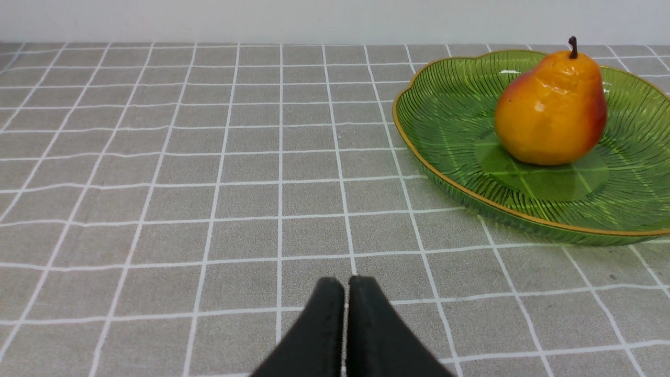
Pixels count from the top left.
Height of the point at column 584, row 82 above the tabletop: 81mm.
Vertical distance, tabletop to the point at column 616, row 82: 33mm.
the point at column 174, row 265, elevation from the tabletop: 0mm.
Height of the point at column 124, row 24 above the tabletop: 19mm.
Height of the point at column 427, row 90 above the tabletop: 18mm.
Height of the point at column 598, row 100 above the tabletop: 67mm.
